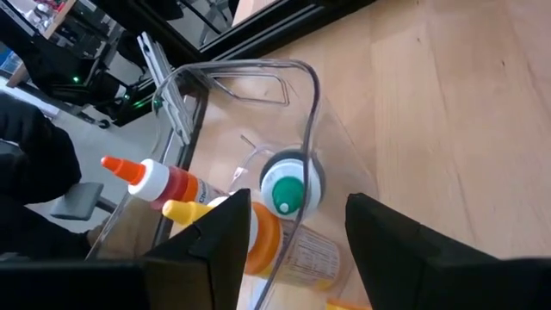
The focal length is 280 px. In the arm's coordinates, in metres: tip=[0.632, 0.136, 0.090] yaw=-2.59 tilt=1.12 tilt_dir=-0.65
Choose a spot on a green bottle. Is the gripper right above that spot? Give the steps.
Green bottle: pixel (289, 186)
Going straight down, the gripper lands at: (312, 208)
Error right in the image ≈ -0.008 m
Error up in the image ≈ 0.011 m
Image right, in the arm's axes = (cos(yaw), sin(yaw)) = (cos(-2.59), sin(-2.59)) = (-0.852, -0.524)
Image up, in the arm's axes = (-sin(yaw), cos(yaw)) = (0.524, -0.852)
Move = error right × image right + error up × image up = -0.008 × (-0.852, -0.524) + 0.011 × (0.524, -0.852) = (0.013, -0.005) m
New position = tip + move = (0.632, 0.136) + (0.013, -0.005) = (0.645, 0.131) m
Distance to move = √(0.013² + (-0.005)²) = 0.014 m
Lined up (within 0.02 m)? 0.014 < 0.02, so yes
